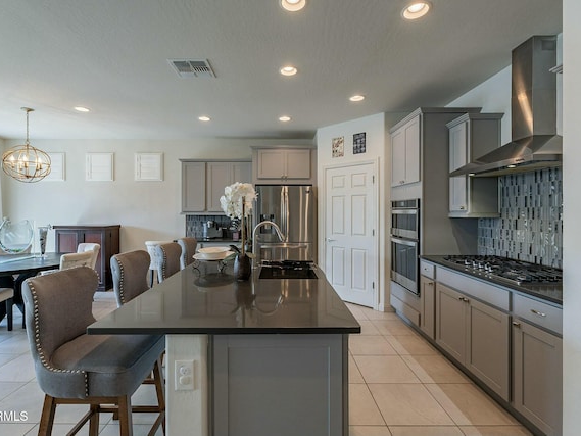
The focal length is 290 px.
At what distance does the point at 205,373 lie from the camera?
3.81 ft

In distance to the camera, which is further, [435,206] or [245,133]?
[245,133]

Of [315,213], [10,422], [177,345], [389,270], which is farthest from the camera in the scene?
[315,213]

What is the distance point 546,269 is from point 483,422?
126 centimetres

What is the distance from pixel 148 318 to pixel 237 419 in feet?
1.78

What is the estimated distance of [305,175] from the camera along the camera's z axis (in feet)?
16.0

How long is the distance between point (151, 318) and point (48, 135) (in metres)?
5.83

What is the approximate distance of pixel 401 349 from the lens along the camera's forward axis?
2944mm

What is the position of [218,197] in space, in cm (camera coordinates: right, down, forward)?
(-131, -37, 523)

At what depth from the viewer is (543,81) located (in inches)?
91.6

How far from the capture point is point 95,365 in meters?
1.26

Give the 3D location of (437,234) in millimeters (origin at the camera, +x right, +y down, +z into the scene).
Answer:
(1543, 172, 3149)

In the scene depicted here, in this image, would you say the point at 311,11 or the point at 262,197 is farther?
the point at 262,197

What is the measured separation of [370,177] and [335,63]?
1.82 m

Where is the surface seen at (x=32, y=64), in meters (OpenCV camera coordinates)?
(-2.39, -1.41, 2.63)

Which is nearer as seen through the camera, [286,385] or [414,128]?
[286,385]

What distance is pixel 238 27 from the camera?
2.14 meters

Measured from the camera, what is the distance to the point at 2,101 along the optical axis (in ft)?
11.5

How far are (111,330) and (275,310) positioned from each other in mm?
623

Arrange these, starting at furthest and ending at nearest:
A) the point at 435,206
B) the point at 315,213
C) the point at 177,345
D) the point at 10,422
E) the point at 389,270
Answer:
the point at 315,213 → the point at 389,270 → the point at 435,206 → the point at 10,422 → the point at 177,345

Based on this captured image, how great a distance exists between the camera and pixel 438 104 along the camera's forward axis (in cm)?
376

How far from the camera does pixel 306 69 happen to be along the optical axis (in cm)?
280

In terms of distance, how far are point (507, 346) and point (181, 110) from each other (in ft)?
13.7
